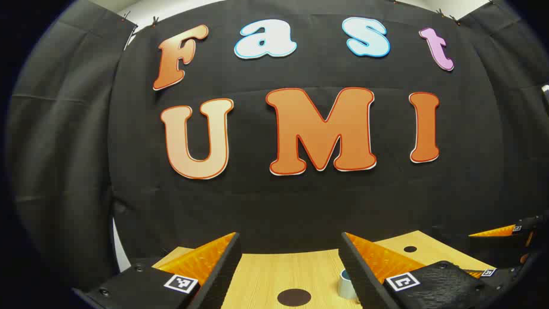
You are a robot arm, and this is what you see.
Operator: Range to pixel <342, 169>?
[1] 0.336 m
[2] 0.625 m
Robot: [2]
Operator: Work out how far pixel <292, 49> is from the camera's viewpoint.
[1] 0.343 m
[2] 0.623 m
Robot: [2]
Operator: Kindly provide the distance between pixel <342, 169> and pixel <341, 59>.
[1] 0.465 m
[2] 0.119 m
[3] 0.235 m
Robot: [1]
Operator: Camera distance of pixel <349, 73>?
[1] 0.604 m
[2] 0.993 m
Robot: [1]
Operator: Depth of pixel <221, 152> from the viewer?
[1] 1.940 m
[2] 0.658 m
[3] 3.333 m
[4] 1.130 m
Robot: [2]
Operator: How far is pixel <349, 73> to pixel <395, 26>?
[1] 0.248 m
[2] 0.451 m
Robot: [2]
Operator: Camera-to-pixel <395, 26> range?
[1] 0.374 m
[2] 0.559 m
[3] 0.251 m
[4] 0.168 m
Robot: [2]
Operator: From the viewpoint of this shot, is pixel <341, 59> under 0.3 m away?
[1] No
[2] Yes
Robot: [1]
